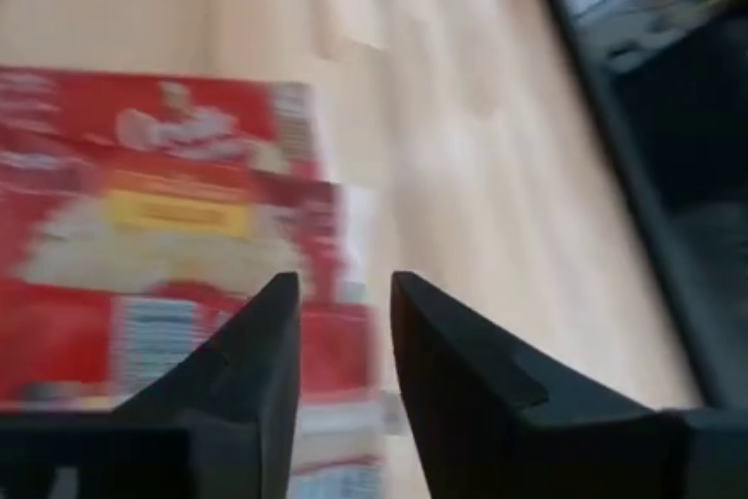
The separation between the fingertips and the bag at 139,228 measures 12.7 cm.
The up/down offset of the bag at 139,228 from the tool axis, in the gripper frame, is 3.1 cm down.
